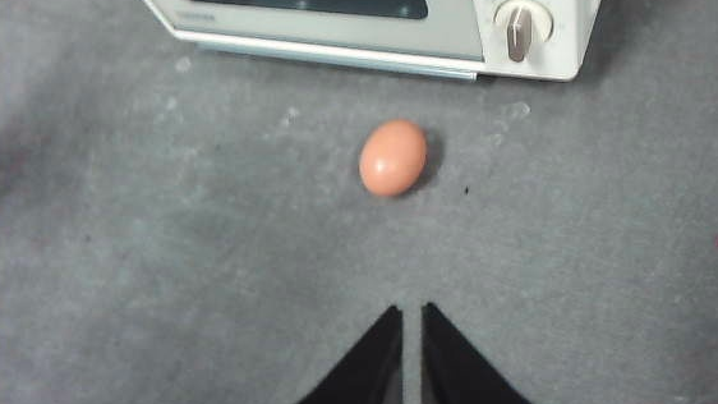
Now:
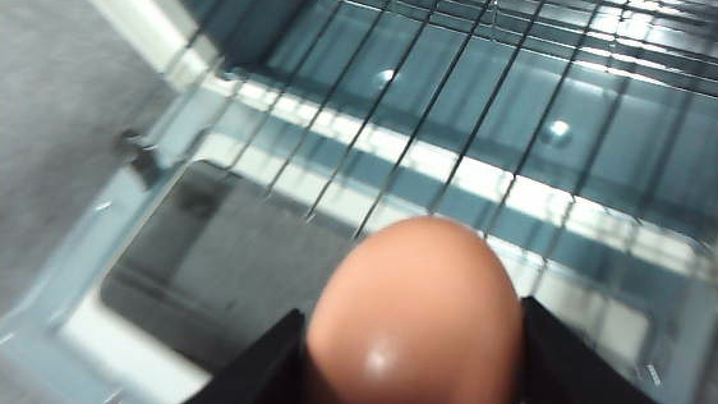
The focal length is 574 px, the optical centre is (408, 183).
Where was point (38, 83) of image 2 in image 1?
[64, 56]
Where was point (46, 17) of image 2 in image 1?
[62, 17]
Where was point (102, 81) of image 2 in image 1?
[111, 47]
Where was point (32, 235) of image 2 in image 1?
[75, 140]
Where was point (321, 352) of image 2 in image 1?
moved
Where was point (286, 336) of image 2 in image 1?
on the gripper
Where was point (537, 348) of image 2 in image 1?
on the gripper
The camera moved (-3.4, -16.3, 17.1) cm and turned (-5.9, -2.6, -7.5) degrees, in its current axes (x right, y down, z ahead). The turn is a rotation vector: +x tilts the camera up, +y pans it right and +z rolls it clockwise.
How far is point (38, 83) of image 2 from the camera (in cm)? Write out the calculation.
Same point in image 1: (64, 56)
Lens distortion: small
Corrected for the turn = (64, 56) rotated by (5.9, 2.6, 7.5) degrees = (111, -46)
Parallax in y = -46 − 83 = -129 px
Pixels from centre = -46 − 183 = -229 px
Depth = (focal length × move down − pixels from centre × move ahead) ÷ parallax = (574 × (-16.3) − (-229) × 17.1) ÷ (-129) = (-9356.2 − (-3915.9)) ÷ (-129) = -5440.3 ÷ (-129) = 42.2 cm
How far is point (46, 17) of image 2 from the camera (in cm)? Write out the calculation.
Same point in image 1: (62, 17)
Lens distortion: small
Corrected for the turn = (62, 17) rotated by (5.9, 2.6, 7.5) degrees = (112, -87)
Parallax in y = -87 − 17 = -104 px
Pixels from centre = -87 − 183 = -270 px
Depth = (focal length × move down − pixels from centre × move ahead) ÷ parallax = (574 × (-16.3) − (-270) × 17.1) ÷ (-104) = (-9356.2 − (-4617)) ÷ (-104) = -4739.2 ÷ (-104) = 45.6 cm
